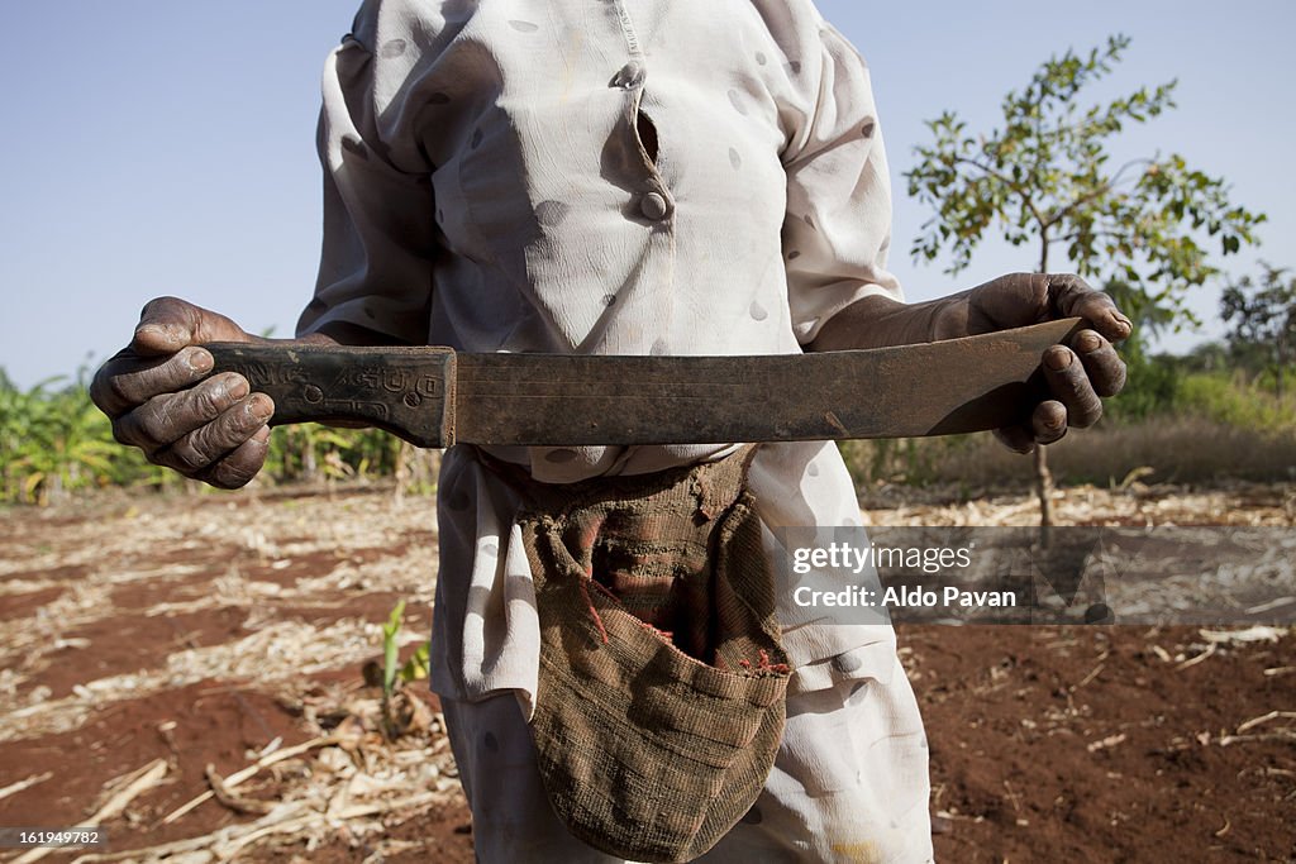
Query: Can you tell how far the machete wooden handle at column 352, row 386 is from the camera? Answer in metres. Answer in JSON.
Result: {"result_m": 0.612}
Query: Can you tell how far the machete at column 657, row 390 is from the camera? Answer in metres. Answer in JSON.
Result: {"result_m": 0.620}
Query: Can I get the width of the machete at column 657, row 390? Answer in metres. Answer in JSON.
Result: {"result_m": 0.044}
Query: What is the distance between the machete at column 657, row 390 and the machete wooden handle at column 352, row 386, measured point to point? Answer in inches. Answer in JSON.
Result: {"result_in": 6.3}
